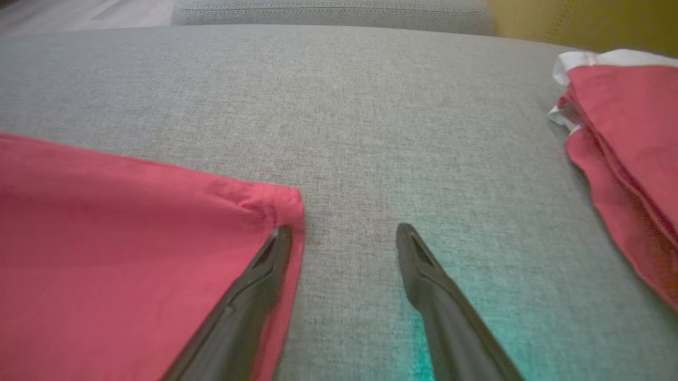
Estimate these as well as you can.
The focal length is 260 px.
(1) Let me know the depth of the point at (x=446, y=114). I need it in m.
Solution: 0.151 m.
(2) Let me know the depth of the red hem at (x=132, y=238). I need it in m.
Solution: 0.100 m.
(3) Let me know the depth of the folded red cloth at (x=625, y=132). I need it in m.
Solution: 0.111 m.
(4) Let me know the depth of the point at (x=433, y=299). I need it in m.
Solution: 0.073 m.
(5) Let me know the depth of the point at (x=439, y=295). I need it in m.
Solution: 0.072 m.
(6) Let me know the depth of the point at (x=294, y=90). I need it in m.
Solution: 0.159 m.
